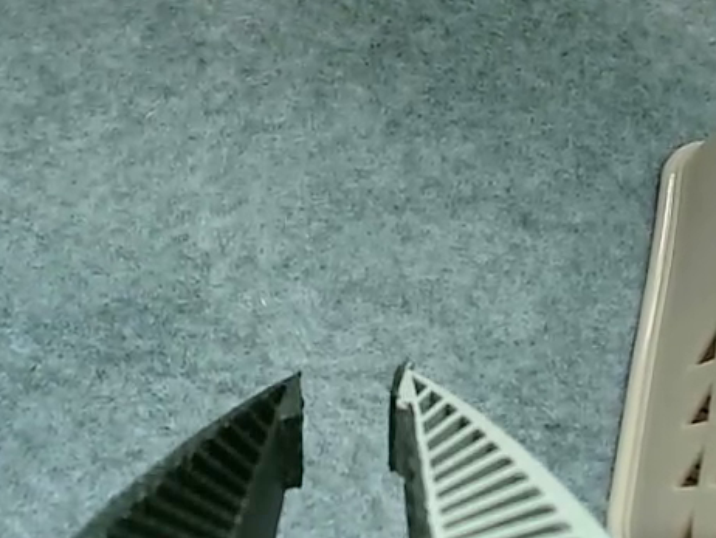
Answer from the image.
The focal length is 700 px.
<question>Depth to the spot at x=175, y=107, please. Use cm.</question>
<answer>22.2 centimeters</answer>
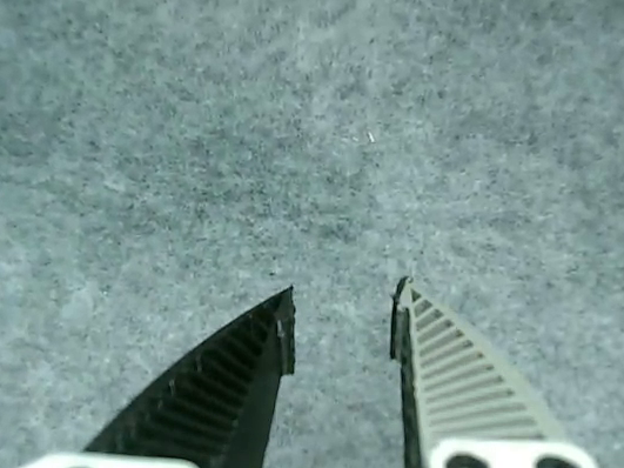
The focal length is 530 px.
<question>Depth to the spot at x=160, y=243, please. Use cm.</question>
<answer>14.2 centimeters</answer>
